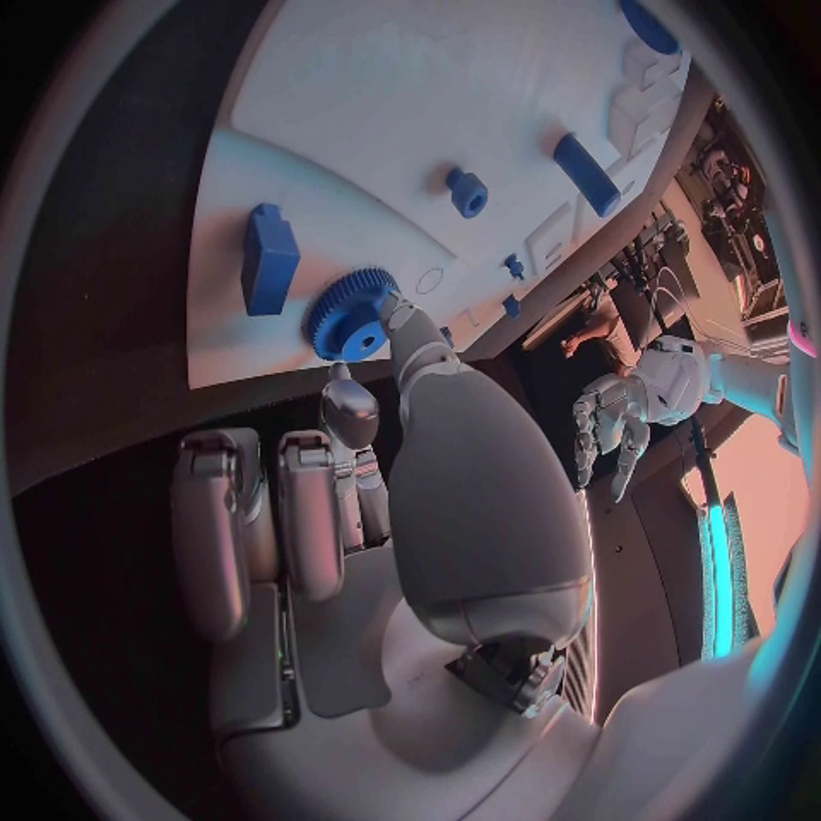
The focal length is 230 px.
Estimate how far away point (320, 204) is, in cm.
7.1
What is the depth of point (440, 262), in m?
0.145
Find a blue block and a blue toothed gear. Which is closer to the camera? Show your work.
Blue block: at (272, 255), depth: about 5.2 cm
Blue toothed gear: at (342, 324), depth: about 12.1 cm
Depths: 5.2 < 12.1
Answer: blue block
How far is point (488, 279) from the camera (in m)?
0.206
